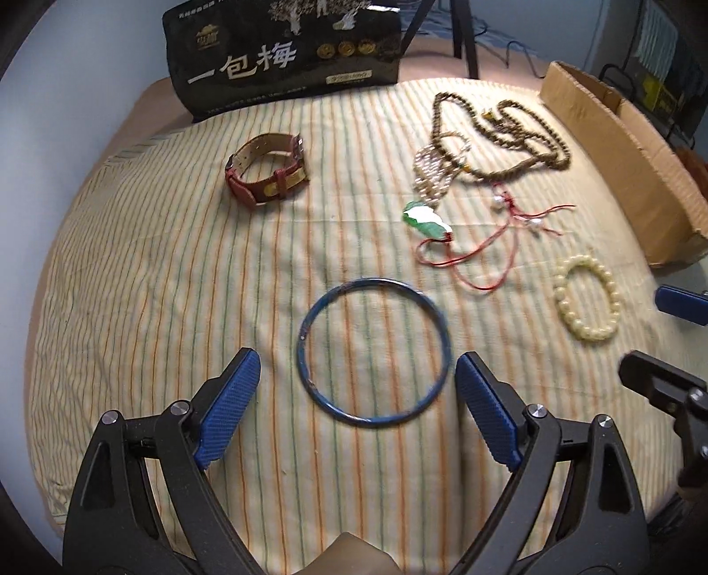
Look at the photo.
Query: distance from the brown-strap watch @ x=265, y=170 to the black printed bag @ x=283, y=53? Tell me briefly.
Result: 13.7 centimetres
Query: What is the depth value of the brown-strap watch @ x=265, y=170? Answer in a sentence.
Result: Its depth is about 17.5 centimetres.
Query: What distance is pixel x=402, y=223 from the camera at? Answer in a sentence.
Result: It's 14.7 centimetres away.
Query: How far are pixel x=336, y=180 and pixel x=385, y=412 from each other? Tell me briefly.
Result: Straight line: 13.6 centimetres.
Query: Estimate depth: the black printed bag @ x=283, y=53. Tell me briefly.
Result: Depth: 18.6 centimetres.
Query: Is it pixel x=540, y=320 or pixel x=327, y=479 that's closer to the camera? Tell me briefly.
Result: Going with pixel x=327, y=479.
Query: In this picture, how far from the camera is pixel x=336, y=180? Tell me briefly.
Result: Roughly 16.5 centimetres.
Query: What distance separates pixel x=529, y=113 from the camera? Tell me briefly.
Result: 20.7 centimetres or so.
